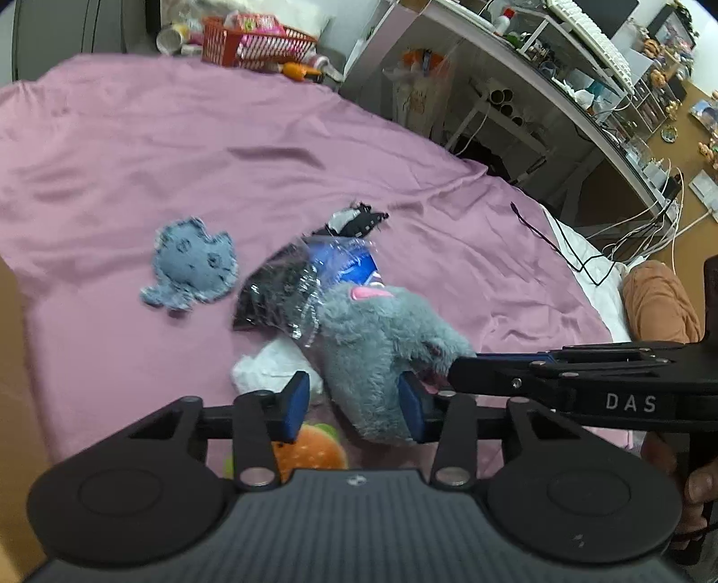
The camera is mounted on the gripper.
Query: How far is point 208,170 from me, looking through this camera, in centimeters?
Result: 27.0 centimeters
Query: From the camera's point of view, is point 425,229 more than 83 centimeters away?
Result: no
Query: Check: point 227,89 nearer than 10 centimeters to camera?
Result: no
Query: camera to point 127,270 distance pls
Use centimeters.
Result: 19.7 centimeters
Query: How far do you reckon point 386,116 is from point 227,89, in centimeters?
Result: 61.9 centimeters
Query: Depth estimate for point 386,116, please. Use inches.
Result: 33.9 inches
